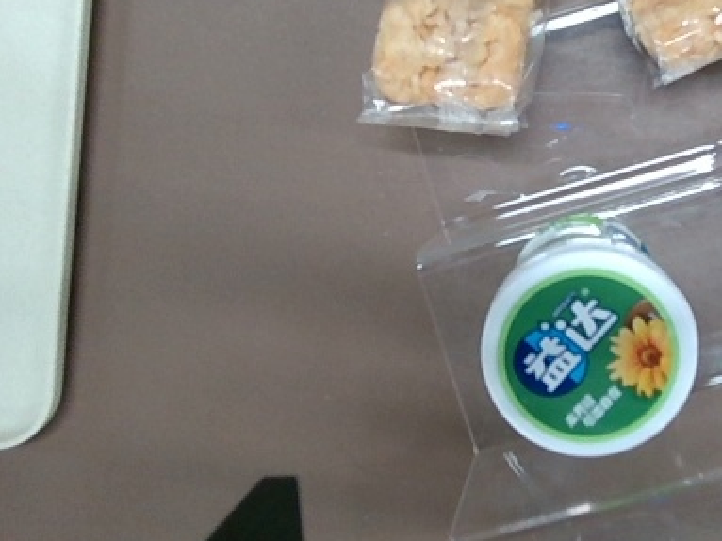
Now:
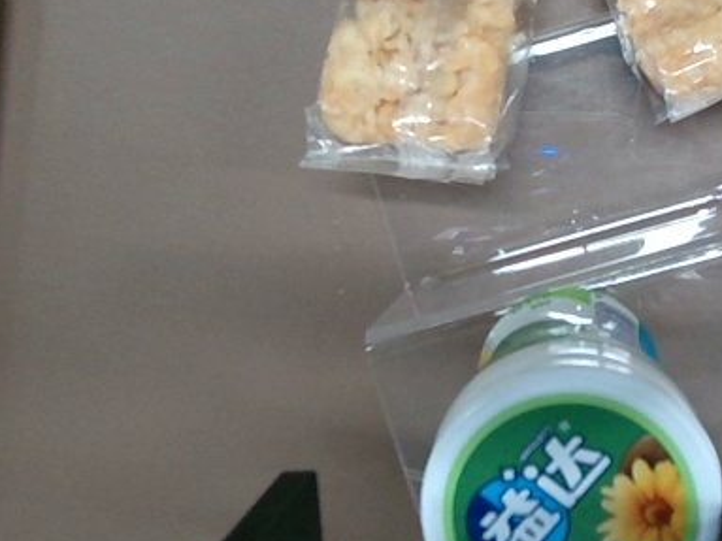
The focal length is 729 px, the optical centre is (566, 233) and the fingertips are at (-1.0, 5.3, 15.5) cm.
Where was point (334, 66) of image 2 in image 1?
[385, 39]
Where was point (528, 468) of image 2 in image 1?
[558, 322]
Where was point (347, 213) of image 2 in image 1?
[391, 166]
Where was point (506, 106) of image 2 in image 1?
[527, 72]
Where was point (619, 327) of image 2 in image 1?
[625, 238]
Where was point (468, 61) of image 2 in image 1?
[495, 34]
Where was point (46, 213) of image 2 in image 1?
[136, 171]
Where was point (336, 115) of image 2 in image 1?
[387, 80]
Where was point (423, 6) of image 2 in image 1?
out of view
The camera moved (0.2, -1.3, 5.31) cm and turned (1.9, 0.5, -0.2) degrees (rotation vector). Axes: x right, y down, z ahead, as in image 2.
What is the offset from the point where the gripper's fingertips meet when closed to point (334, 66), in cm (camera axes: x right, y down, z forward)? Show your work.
In image 1: (385, 39)
Lens distortion: small
Without the rotation = (385, 39) rotated by (-1.9, -0.5, 0.2) degrees = (380, 64)
Parallax in x = 380 - 334 = 46 px
Pixels from centre = 380 - 566 = -186 px
Depth = (focal length · move right - pixels from centre · move ahead) / parallax = (729 · 0.2 - (-186) · 5.31) / 46 = (145.8 - (-987.66)) / 46 = 1133.46 / 46 = 24.6 cm
Right of the camera = (x - centre x) · depth / focal length = (334 - 566) · 24.6 / 729 = -7.8 cm
Down from the camera = (y - centre y) · depth / focal length = (66 - 233) · 24.6 / 729 = -5.6 cm
Offset = (right, down, depth) - fingertips = (-7.8, -5.6, 24.6) - (-1.0, 5.3, 15.5) = (-6.8, -10.9, 9.1) cm
Would closing now pinch that exact spot? no
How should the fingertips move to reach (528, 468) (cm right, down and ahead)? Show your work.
In image 1: (558, 322)
Lens distortion: small
Without the rotation = (558, 322) rotated by (-1.9, -0.5, 0.2) degrees = (551, 347)
Parallax in y = 347 - 468 = -121 px
Pixels from centre = 347 - 233 = 114 px
Depth = (focal length · move down - pixels from centre · move ahead) / parallax = (729 · (-1.3) - 114 · 5.31) / (-121) = (-947.7 - 605.34) / (-121) = -1553.04 / (-121) = 12.8 cm
Right of the camera = (x - centre x) · depth / focal length = (528 - 566) · 12.8 / 729 = -0.7 cm
Down from the camera = (y - centre y) · depth / focal length = (468 - 233) · 12.8 / 729 = 4.1 cm
Offset = (right, down, depth) - fingertips = (-0.7, 4.1, 12.8) - (-1.0, 5.3, 15.5) = (0.3, -1.2, -2.7) cm
Would closing now pinch that exact spot? maybe
